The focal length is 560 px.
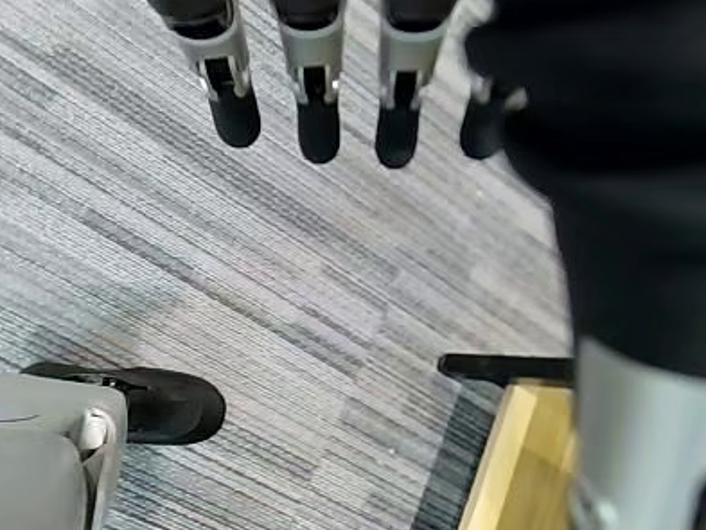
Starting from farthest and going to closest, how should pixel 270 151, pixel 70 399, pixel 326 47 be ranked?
pixel 270 151, pixel 70 399, pixel 326 47

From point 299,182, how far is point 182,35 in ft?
1.619

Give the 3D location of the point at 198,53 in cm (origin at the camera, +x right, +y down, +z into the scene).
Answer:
(-4.1, -5.7, 15.4)

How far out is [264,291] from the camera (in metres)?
0.610

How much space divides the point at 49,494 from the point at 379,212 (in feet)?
1.701

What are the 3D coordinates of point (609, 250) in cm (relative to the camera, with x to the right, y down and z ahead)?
(2.5, -0.1, 5.3)

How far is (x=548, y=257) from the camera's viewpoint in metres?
0.773

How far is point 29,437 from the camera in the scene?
20.3 cm

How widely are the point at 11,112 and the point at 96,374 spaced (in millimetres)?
249

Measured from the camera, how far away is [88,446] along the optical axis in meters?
0.253

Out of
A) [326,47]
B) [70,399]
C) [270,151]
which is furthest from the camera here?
[270,151]

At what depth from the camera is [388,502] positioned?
64.1 centimetres

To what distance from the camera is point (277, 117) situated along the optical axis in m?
0.636

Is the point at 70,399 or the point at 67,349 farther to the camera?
the point at 67,349

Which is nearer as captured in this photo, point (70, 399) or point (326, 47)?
point (326, 47)

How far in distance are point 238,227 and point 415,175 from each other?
23.1cm

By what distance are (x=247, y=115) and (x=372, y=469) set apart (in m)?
0.528

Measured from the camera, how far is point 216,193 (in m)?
0.601

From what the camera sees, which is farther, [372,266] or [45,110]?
[372,266]

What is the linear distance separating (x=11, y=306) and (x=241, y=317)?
19.7 cm

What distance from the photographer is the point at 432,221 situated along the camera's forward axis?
701 mm

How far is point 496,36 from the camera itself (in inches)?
2.14

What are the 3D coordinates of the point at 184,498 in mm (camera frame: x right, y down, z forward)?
(-157, 222, 563)
